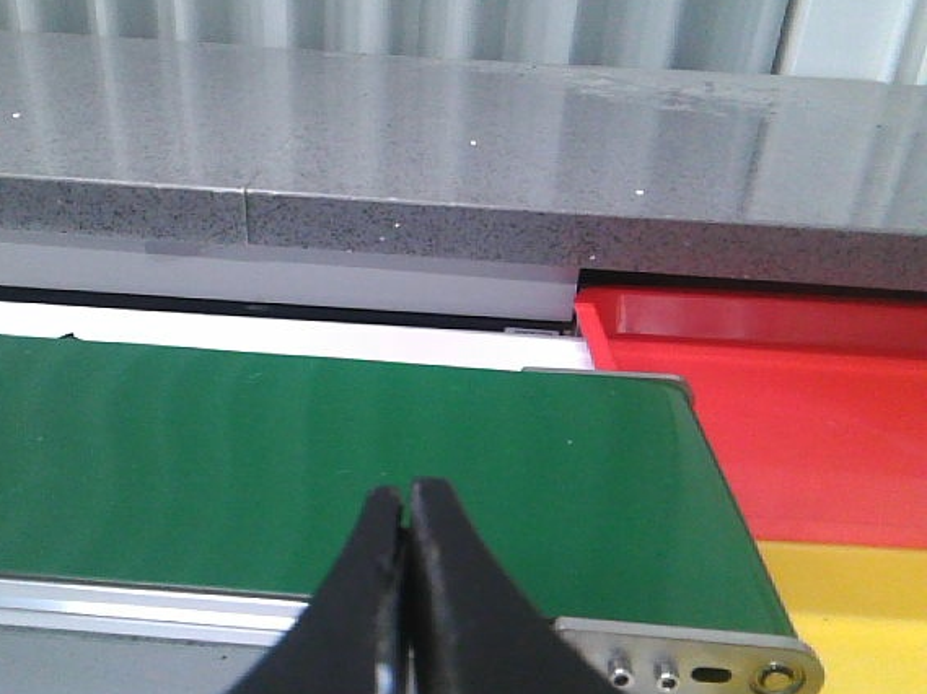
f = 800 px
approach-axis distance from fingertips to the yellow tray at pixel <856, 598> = 178 mm
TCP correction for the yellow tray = 185 mm right, then 153 mm down
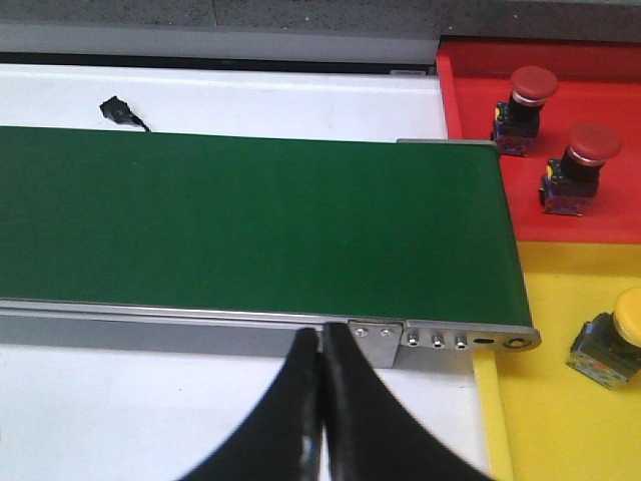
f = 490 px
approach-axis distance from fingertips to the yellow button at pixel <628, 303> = 160 mm
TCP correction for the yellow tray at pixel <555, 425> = 150 mm right, then 162 mm down
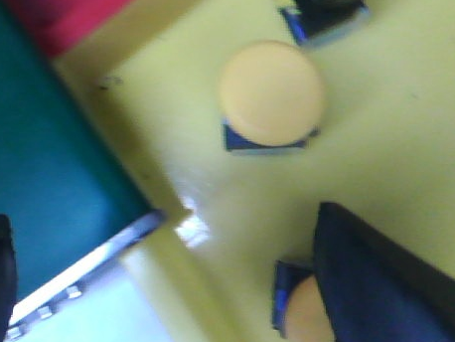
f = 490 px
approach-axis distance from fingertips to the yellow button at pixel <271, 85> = 68 mm
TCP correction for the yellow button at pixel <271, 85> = 37 mm right, then 19 mm up
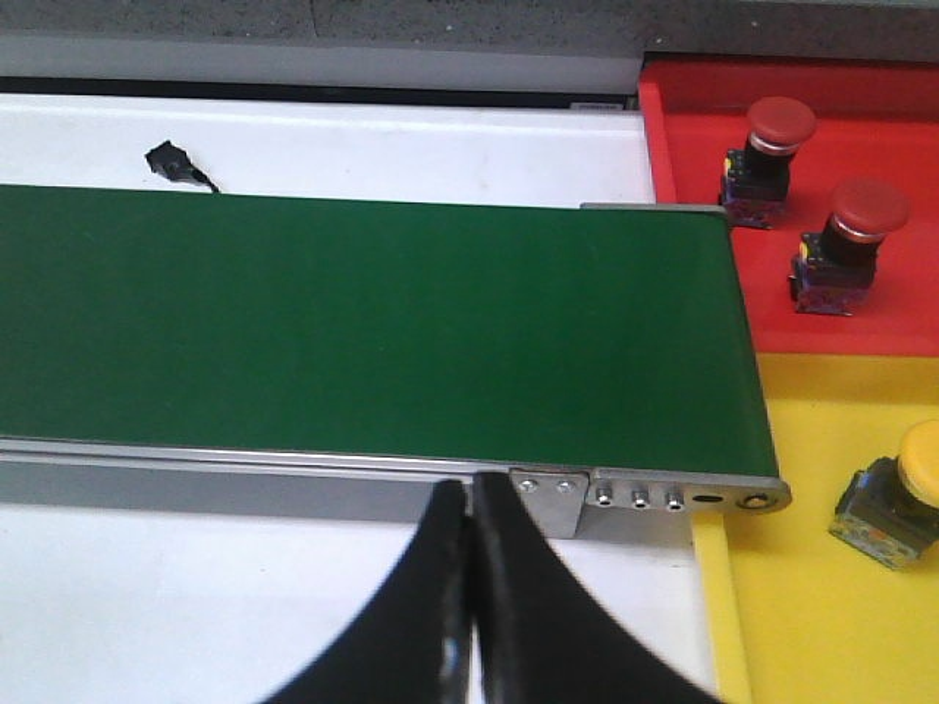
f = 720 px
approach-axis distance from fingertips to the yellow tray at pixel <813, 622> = 161 mm
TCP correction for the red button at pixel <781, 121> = 172 mm right, then 40 mm up
